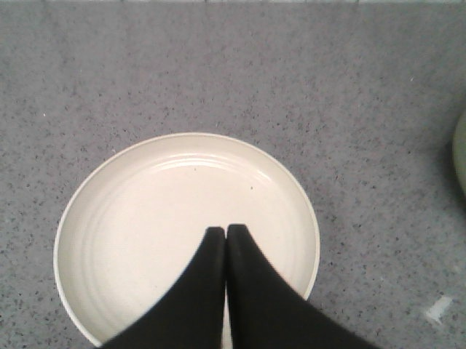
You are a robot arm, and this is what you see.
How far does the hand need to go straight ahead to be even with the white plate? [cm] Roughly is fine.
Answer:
Around 17 centimeters
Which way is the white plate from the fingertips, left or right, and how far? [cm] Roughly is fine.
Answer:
Left 7 centimeters
